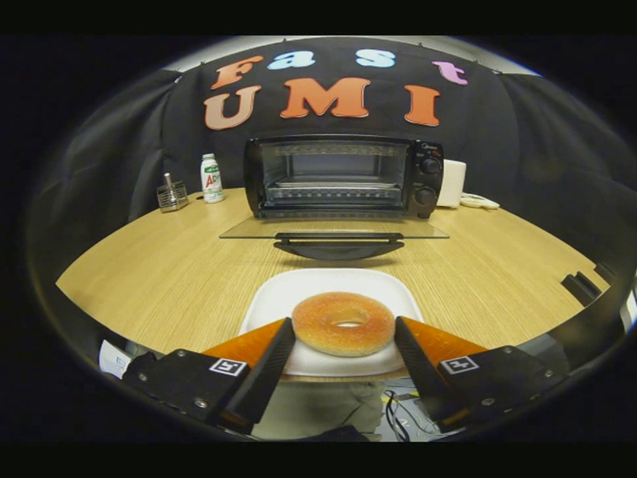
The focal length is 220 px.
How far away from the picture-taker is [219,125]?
886mm

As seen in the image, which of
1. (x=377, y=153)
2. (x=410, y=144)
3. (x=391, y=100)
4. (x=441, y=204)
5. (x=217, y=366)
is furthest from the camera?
(x=391, y=100)

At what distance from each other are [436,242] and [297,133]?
85.3cm

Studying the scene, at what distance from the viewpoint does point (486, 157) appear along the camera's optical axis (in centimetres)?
75.4

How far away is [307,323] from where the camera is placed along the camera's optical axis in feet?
0.460

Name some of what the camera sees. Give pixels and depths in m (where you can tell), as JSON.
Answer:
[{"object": "bench", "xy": [180, 259], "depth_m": 0.298}, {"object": "small bottle", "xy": [212, 177], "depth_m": 0.607}, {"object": "doughnut", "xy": [343, 323]}, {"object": "metal holder", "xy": [171, 194], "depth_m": 0.581}, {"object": "white plate", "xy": [312, 282], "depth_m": 0.215}, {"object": "toaster oven", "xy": [344, 176], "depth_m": 0.554}]

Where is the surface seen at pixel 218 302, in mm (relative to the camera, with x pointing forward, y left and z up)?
(210, 111, -77)

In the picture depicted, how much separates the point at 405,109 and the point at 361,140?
704 mm

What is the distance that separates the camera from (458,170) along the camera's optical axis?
0.426m

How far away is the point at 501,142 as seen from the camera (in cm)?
68.3

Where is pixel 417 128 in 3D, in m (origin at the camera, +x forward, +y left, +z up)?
(0.789, -0.426, 0.588)

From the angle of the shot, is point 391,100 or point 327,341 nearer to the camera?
point 327,341

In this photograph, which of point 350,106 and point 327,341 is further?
point 350,106

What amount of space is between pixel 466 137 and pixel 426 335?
3.600 ft

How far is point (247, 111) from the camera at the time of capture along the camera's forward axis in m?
0.839

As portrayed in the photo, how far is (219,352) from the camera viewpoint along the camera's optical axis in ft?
0.297

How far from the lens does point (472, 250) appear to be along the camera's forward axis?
0.966ft

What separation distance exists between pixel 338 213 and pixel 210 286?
0.274 metres
